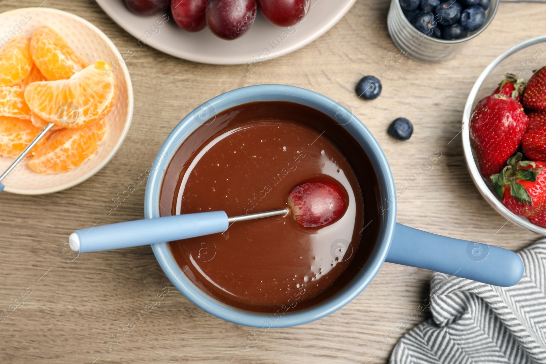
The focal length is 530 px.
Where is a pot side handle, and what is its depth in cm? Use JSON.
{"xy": [455, 256], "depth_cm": 23.3}
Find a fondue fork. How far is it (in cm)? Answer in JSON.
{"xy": [157, 230], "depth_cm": 21.3}
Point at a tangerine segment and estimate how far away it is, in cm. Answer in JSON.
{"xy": [75, 96], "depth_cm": 26.3}
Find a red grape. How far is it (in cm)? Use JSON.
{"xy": [316, 203], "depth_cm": 24.3}
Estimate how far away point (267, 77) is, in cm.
29.3
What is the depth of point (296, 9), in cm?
26.6
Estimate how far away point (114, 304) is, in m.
0.285
